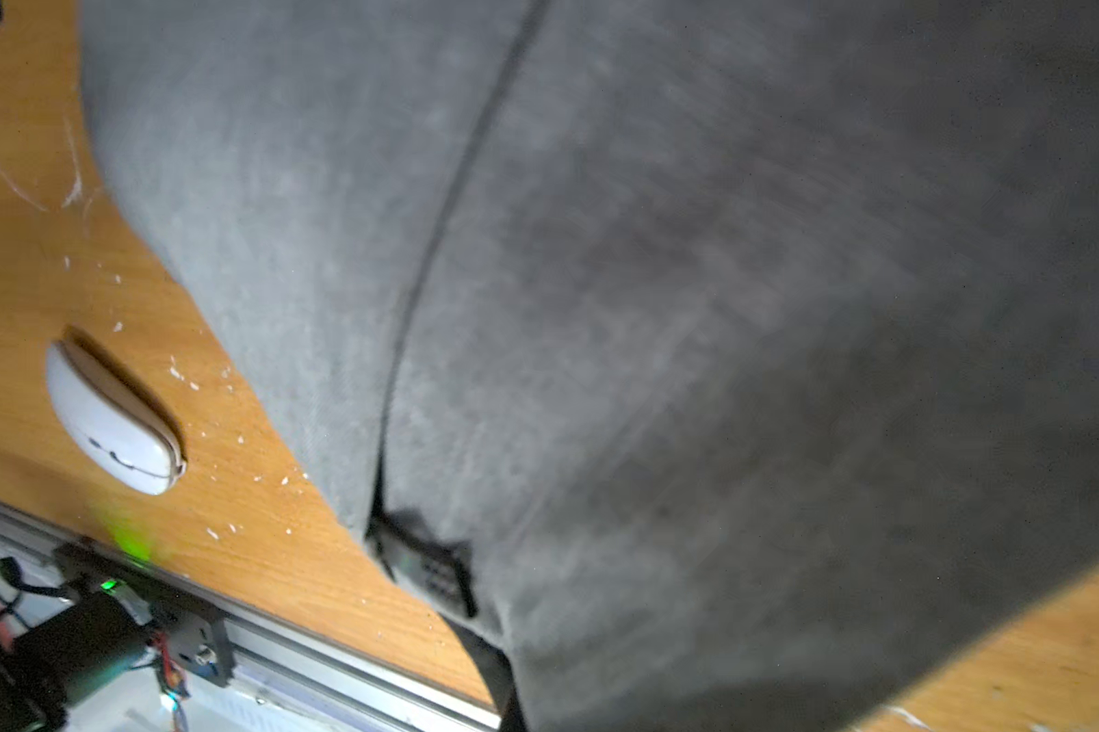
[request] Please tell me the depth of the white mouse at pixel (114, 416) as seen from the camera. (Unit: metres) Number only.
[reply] 0.276
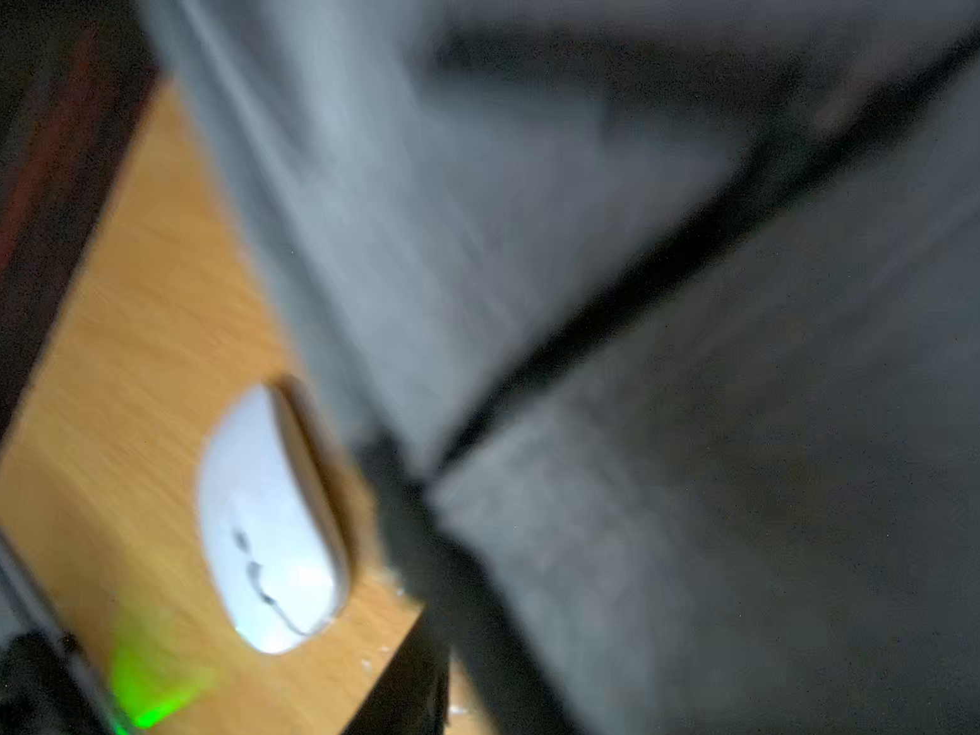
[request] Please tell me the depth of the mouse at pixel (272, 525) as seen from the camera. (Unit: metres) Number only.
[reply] 0.171
